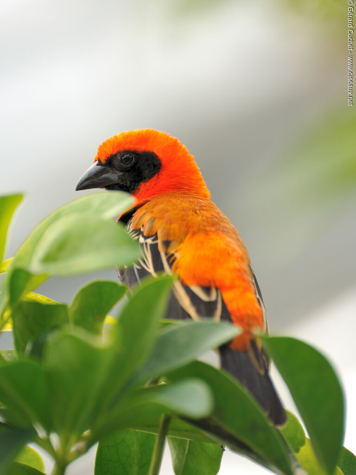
Q: Estimate the distance between the camera and the bird. Report lengths in cm. Leave out the unit.
A: 21.6
